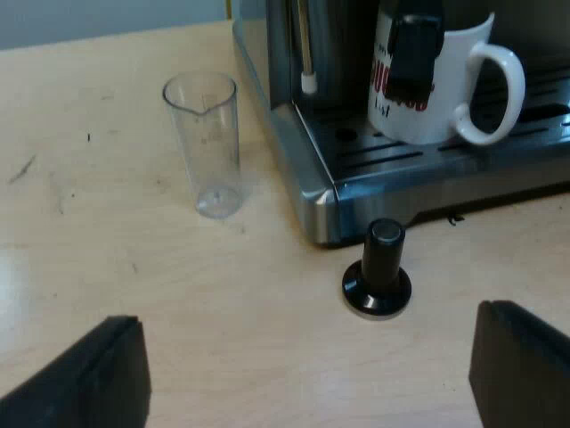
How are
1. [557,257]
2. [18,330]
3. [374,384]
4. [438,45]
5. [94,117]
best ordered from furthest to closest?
1. [94,117]
2. [557,257]
3. [18,330]
4. [374,384]
5. [438,45]

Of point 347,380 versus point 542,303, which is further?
point 542,303

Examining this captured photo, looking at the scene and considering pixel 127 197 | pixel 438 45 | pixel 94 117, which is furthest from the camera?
pixel 94 117

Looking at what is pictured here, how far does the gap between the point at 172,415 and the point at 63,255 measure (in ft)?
0.55

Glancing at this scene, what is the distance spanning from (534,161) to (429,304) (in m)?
0.14

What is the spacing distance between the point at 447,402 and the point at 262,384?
4.60 inches

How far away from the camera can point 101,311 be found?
39.0cm

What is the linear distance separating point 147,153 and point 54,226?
0.11 meters

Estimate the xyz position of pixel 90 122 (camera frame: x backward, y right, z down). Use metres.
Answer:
(-0.546, -0.202, -0.105)

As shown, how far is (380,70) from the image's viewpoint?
401 mm

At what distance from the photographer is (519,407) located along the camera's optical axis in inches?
3.92

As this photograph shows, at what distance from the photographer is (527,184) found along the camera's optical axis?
1.436 ft

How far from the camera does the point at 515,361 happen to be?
3.93 inches

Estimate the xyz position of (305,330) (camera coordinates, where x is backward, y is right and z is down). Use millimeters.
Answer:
(-377, 10, 72)

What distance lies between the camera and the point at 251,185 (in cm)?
48.0

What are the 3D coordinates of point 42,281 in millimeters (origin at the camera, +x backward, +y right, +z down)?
(-409, -188, 40)

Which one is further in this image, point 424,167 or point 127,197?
point 127,197

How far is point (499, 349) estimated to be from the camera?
0.348 ft

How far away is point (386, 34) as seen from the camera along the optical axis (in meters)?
0.38

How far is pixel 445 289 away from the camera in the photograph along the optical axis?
40.0 centimetres

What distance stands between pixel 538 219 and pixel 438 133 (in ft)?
0.38

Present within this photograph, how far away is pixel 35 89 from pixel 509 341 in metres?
0.61

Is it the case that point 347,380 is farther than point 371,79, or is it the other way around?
point 371,79
